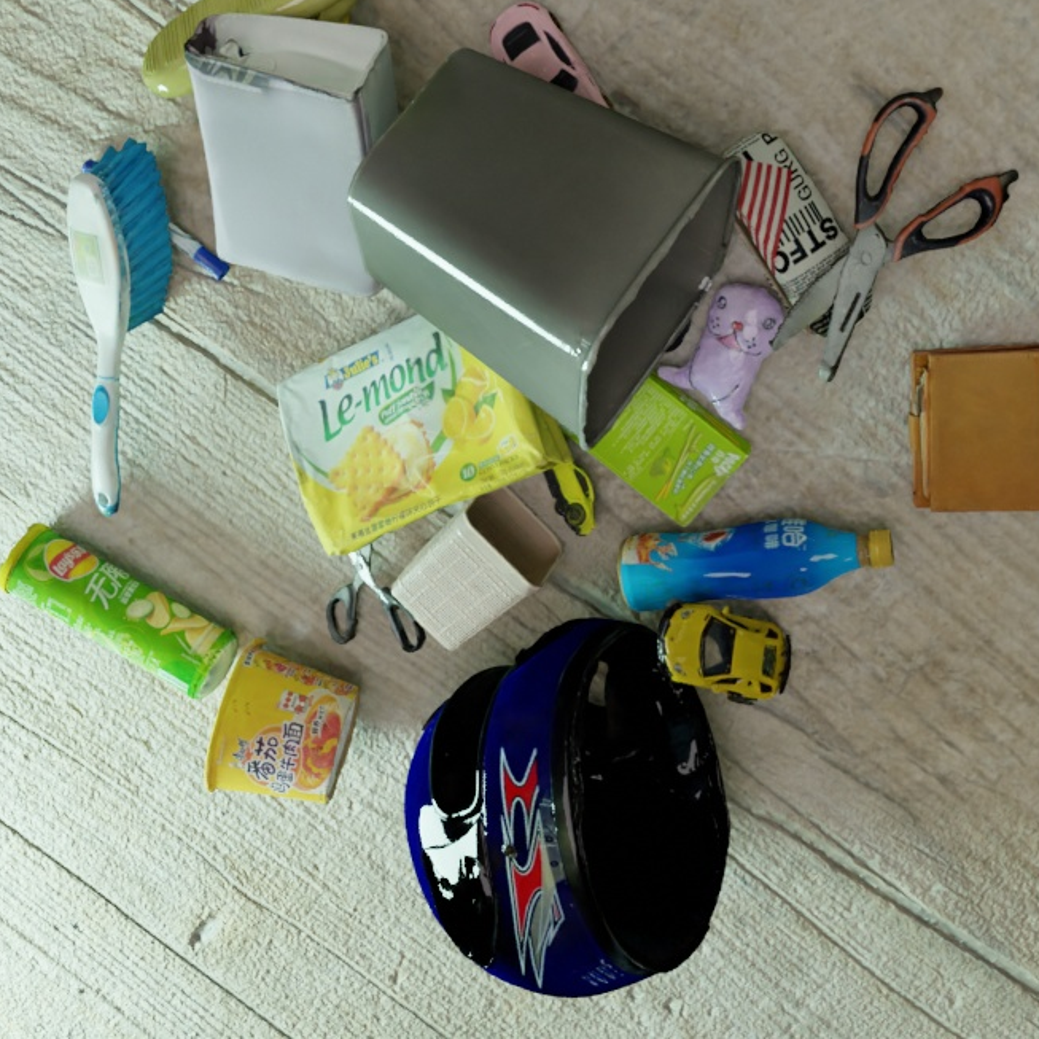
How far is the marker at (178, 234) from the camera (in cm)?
122.0
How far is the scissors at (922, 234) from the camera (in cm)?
105.6
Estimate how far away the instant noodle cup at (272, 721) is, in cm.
131.5
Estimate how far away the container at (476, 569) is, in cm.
123.2
